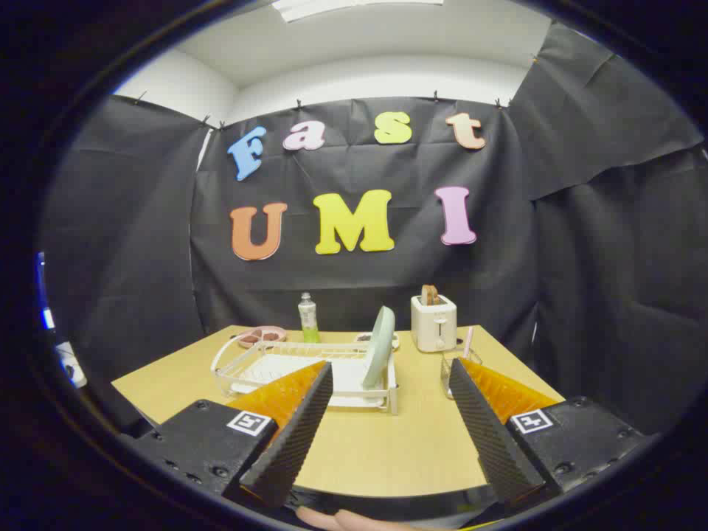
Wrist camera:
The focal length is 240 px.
For the green bottle @ (308, 317) versus the white toaster @ (434, 324), closer to the camera is the white toaster.
The depth of the point at (466, 190) is 941 mm.
The camera is separated from the point at (353, 311) by 995 mm.
Of the point at (517, 361) and the point at (251, 165), the camera is closer to the point at (517, 361).
The distance from the camera to the point at (268, 321) is 1028 mm.
